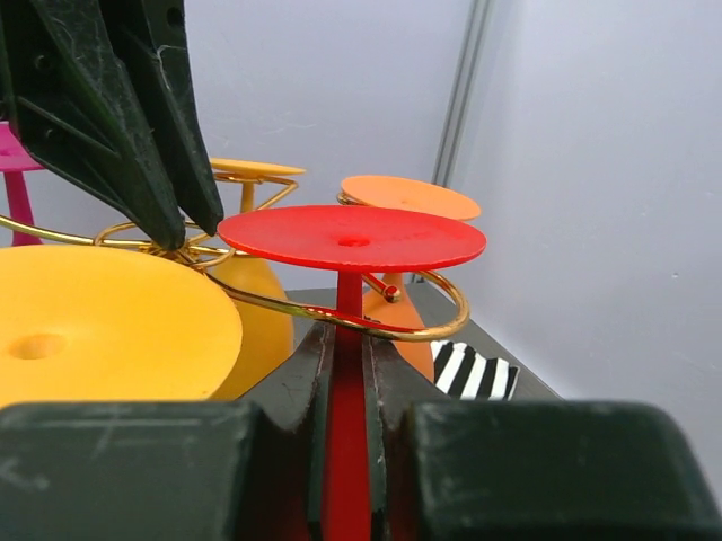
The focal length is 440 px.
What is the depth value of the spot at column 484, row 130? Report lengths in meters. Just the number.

0.821

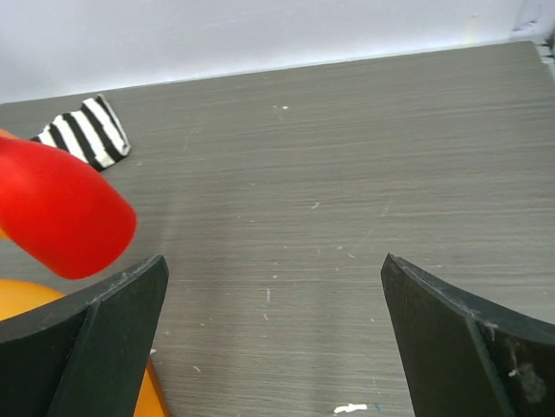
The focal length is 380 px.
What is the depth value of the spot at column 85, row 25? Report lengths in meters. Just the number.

0.692

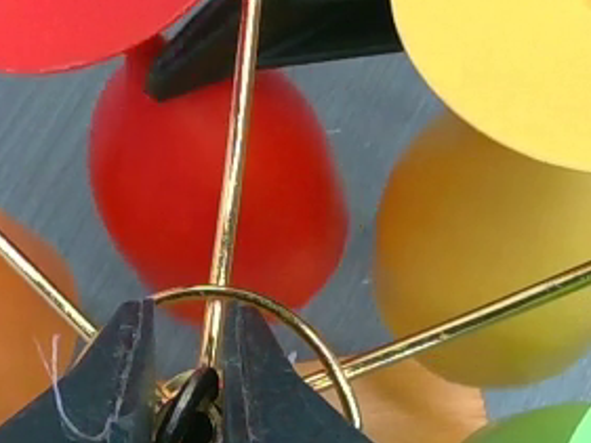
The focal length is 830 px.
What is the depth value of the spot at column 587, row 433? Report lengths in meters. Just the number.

0.125

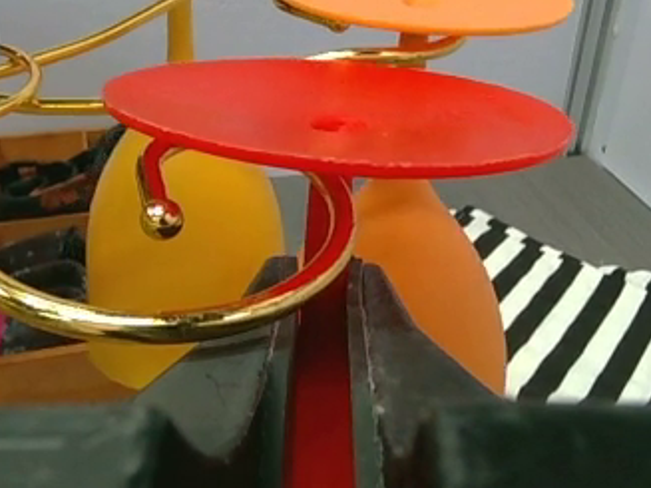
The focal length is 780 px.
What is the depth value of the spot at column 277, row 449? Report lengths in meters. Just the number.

0.082

